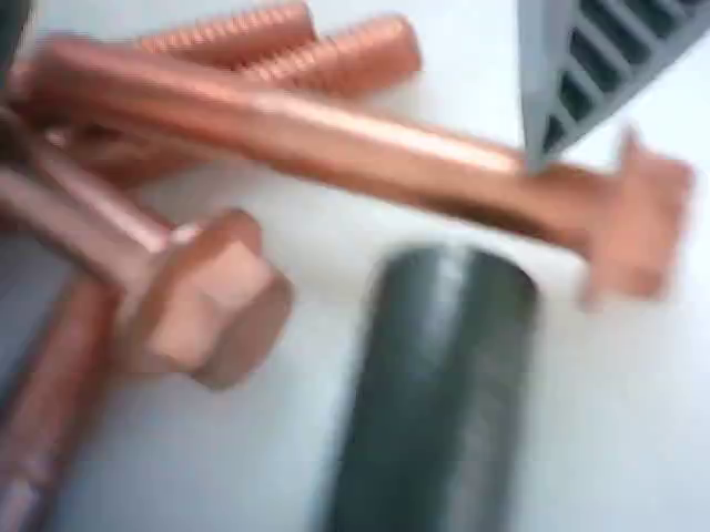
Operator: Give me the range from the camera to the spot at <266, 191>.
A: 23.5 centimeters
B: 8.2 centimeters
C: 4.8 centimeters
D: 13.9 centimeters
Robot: D
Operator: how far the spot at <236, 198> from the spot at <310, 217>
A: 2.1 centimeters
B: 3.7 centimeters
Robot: A
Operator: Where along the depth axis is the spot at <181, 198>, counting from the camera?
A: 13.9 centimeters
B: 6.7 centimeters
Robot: A
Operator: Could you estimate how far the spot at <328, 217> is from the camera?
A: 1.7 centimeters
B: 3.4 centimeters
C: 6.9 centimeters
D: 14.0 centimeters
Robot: D
